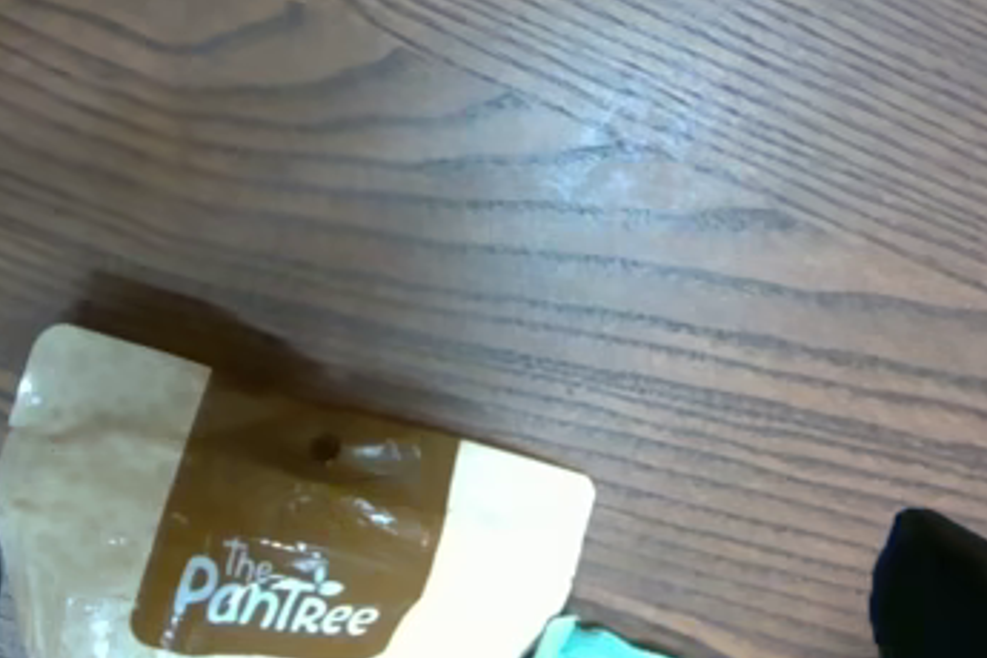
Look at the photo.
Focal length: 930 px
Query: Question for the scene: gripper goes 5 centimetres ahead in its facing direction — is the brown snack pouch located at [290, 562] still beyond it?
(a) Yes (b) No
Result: (a) Yes
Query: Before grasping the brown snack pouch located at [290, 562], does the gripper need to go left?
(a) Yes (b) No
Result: (a) Yes
